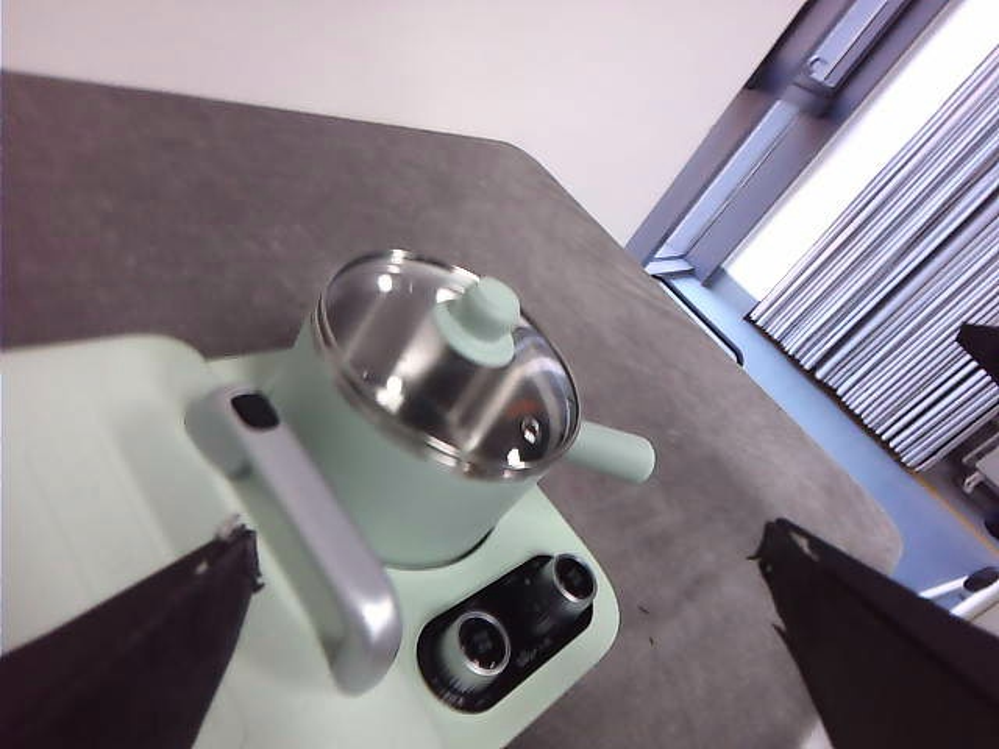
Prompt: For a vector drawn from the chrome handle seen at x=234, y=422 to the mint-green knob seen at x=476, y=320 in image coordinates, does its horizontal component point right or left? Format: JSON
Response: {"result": "right"}

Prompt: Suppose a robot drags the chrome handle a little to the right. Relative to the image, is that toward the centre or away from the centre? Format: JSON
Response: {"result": "toward the centre"}

